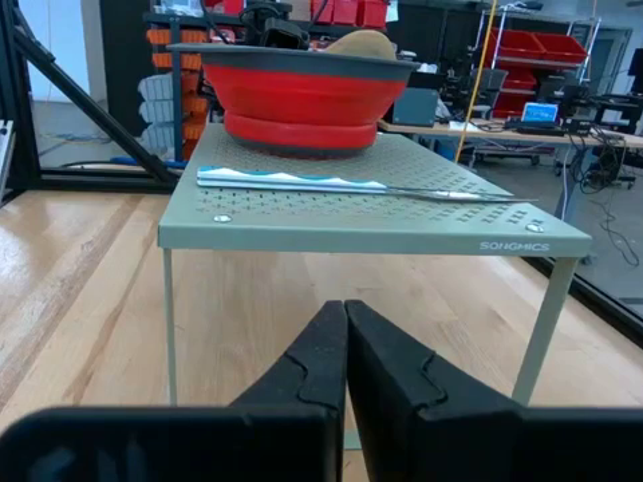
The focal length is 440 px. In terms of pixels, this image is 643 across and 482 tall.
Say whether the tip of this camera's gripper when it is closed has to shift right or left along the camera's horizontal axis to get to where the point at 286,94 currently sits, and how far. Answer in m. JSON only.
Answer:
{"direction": "left", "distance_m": 0.031}

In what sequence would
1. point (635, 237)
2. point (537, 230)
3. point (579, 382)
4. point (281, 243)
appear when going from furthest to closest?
point (635, 237) → point (579, 382) → point (537, 230) → point (281, 243)

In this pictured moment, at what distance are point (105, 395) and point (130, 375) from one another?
0.079 ft

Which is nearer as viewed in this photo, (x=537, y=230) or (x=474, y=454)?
(x=474, y=454)

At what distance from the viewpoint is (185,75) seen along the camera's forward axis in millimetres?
2496

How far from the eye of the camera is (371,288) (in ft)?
1.586

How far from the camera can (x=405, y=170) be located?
347mm

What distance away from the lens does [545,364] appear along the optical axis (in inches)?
15.29

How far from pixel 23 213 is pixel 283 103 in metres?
0.465

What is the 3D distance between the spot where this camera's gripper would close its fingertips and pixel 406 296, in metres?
0.377

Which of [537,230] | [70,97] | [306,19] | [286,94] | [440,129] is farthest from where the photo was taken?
[440,129]

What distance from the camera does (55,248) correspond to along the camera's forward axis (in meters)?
0.495

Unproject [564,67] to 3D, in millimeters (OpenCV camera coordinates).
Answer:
(2401, -1717, 4385)

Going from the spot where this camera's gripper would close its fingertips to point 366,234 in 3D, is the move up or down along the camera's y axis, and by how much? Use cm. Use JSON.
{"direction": "up", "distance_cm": 2.2}

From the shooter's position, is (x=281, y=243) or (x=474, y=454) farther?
(x=281, y=243)

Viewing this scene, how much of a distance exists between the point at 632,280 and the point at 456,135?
1.425 m

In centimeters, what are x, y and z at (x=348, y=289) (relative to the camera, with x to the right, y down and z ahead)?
(2.9, 5.4, 47.8)

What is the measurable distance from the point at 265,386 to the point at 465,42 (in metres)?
5.338

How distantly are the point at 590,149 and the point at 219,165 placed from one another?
2736mm

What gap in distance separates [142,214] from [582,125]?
2772 mm

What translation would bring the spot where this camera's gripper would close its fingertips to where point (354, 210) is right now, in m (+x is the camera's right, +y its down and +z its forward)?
(0.013, -0.036, 0.137)

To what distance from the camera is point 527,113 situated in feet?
8.510

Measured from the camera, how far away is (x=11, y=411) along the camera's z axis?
27.5 cm

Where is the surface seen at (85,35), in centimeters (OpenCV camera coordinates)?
(-240.7, -209.4, 425.6)

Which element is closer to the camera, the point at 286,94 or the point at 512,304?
the point at 286,94

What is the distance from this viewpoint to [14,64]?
0.593 meters

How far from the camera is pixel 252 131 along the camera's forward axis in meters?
0.353
